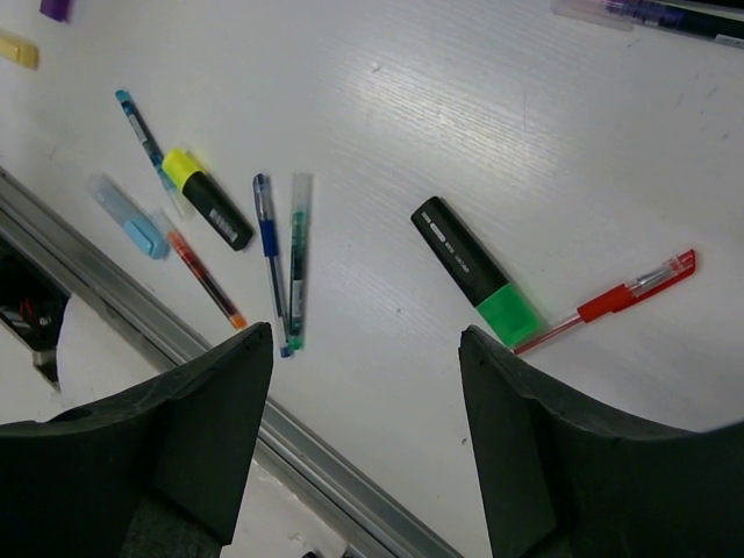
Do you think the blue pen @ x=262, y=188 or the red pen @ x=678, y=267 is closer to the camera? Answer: the red pen
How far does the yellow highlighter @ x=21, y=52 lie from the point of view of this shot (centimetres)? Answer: 48.0 centimetres
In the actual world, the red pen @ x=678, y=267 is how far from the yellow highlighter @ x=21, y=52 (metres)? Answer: 0.635 metres
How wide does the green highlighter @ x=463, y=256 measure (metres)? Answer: 0.027 metres
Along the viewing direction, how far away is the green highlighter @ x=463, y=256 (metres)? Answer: 0.285 metres
